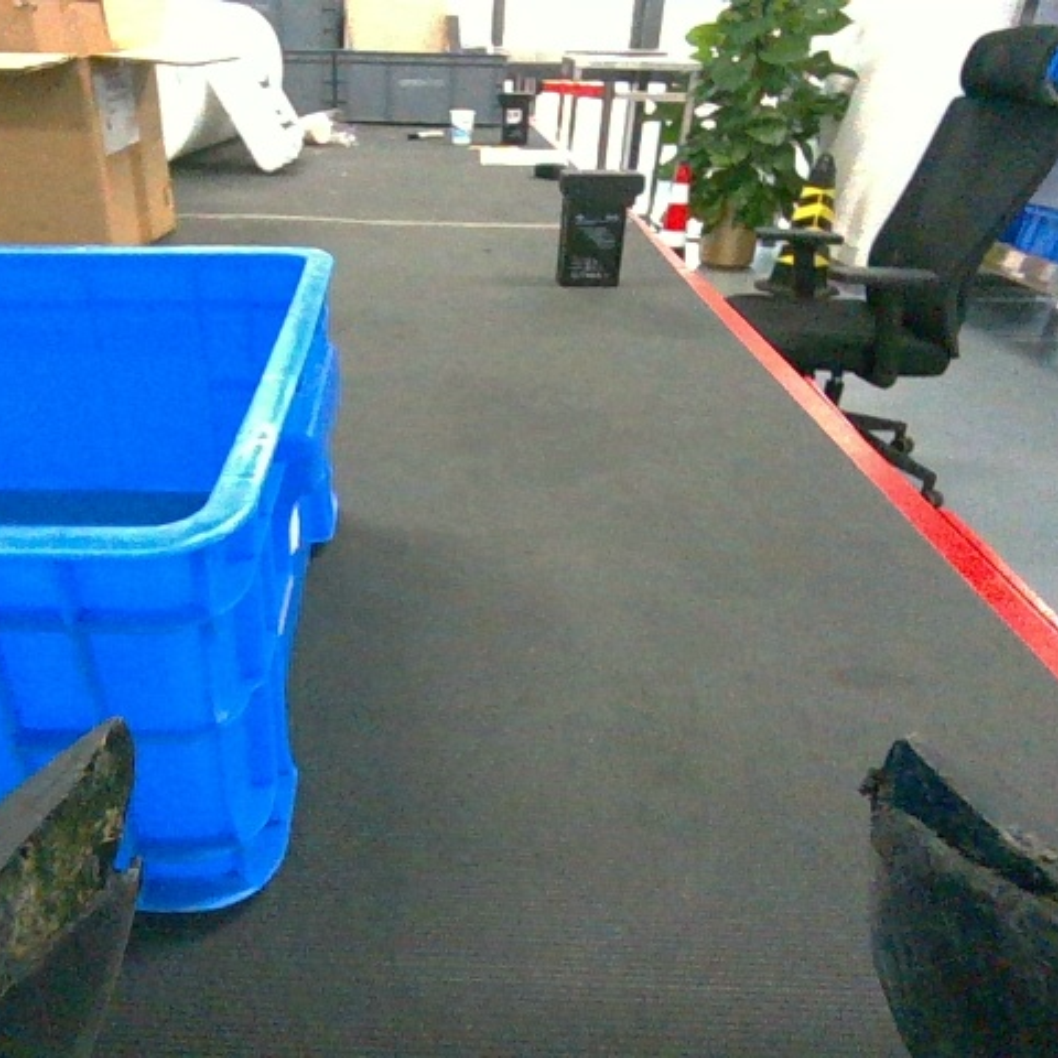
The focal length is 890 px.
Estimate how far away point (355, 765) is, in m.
0.40
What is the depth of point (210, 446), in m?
0.57
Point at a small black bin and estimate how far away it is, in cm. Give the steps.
Position in the image: (596, 228)
Opposite edges: (596, 285), (602, 170)
Size in the image = √((602 − 596)² + (285 − 170)²) = 115 px
Real size ≈ 13.9 cm
Depth = focal length × real size ÷ size in the image = 890 × 13.9 ÷ 115 = 107.6 cm
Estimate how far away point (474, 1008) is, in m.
0.30
